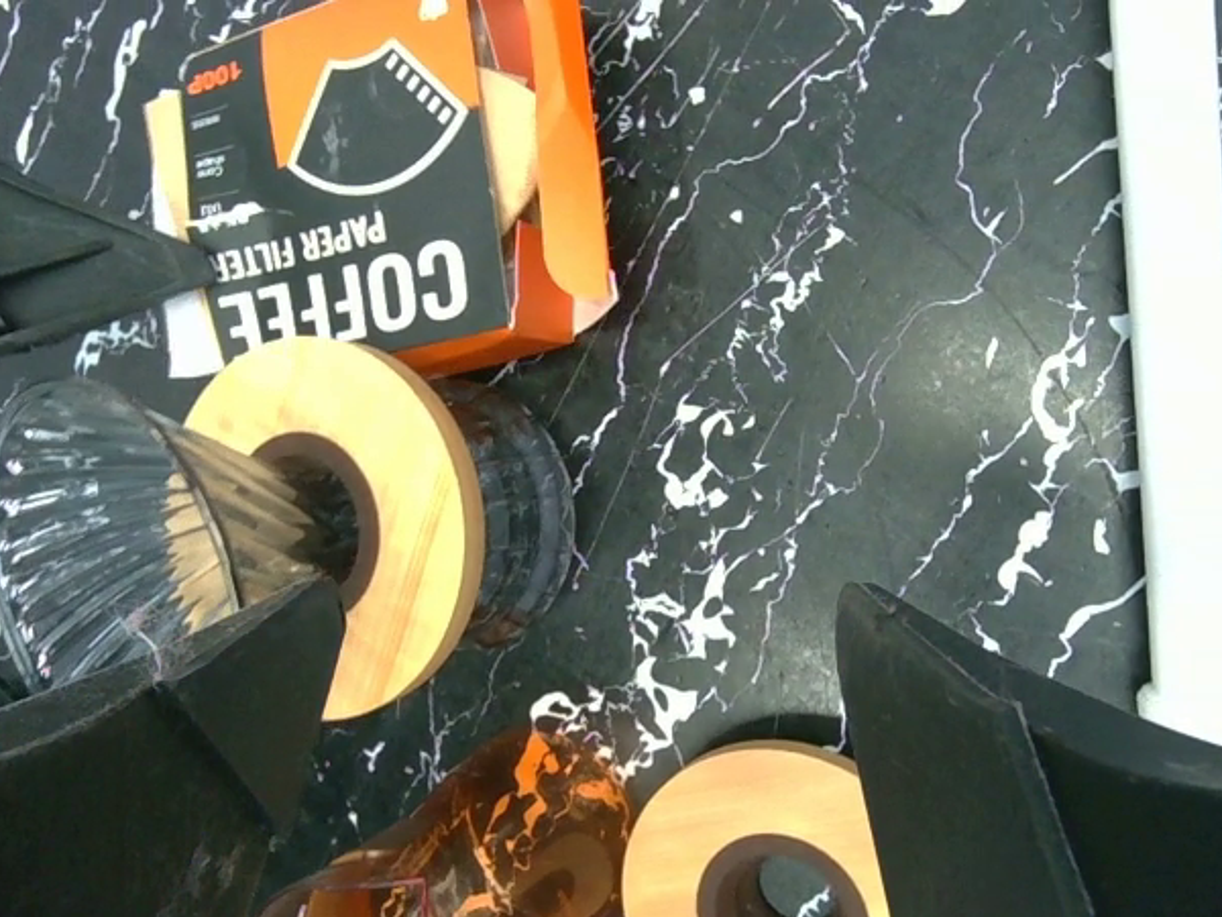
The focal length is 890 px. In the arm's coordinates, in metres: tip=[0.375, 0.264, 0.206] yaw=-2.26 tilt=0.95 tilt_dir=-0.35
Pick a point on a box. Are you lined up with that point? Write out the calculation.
Box: pixel (363, 131)
Going straight down, the gripper lands at: (816, 545)
Gap right in the image: about -0.149 m
Gap up in the image: about 0.153 m
Image right, in the arm's axes = (cos(yaw), sin(yaw)) = (cos(-2.26), sin(-2.26)) = (-0.636, -0.772)
Image up, in the arm's axes = (-sin(yaw), cos(yaw)) = (0.772, -0.636)
Move = gap right * image right + gap up * image up = -0.149 * (-0.636, -0.772) + 0.153 * (0.772, -0.636) = (0.213, 0.018) m
New position = tip + move = (0.375, 0.264) + (0.213, 0.018) = (0.588, 0.282) m
Length of the move = sqrt(0.213^2 + 0.018^2) = 0.214 m
Lined up (within 0.02 m)? 0.214 >= 0.02, so no
